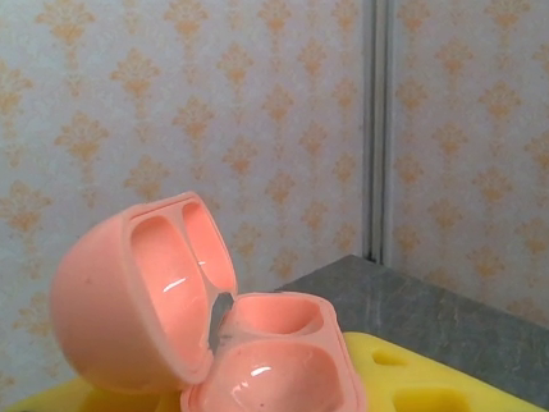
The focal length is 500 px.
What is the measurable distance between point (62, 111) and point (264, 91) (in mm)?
279

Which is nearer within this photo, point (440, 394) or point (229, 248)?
point (440, 394)

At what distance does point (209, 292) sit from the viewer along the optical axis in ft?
0.295

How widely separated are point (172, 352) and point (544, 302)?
0.783 m

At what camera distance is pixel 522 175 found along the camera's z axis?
702 mm

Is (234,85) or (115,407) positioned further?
(234,85)

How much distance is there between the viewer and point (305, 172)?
78.2cm

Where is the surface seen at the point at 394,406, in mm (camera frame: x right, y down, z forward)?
(17, 28, 72)

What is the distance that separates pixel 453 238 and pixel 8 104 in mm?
656

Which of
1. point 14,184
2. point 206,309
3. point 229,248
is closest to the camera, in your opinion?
point 206,309

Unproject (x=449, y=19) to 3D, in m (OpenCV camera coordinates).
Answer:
(0.255, -0.271, 0.718)

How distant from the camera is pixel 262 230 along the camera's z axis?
29.54 inches

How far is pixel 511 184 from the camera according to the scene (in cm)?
71.8

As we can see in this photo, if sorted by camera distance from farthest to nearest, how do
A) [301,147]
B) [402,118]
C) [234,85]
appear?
[402,118]
[301,147]
[234,85]

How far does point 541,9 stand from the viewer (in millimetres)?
626

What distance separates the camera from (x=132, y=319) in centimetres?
5.8

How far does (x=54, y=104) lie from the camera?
0.511 metres

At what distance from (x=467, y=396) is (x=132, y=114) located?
21.70 inches

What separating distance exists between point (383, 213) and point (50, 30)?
0.603 m

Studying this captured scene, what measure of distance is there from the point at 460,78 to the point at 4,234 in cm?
63.1

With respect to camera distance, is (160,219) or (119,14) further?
(119,14)

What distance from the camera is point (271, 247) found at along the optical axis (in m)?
0.771

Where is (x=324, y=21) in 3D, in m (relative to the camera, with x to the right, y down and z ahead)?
(0.075, -0.277, 0.737)
